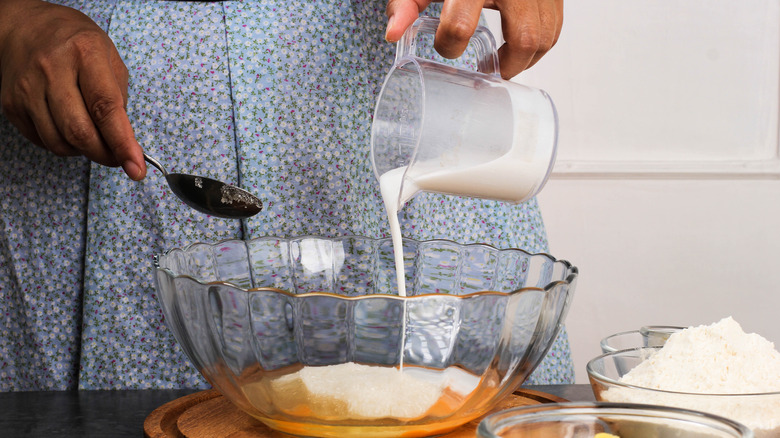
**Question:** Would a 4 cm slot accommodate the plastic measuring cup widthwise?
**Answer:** nope

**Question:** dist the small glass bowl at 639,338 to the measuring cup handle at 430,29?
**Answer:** 20.9 cm

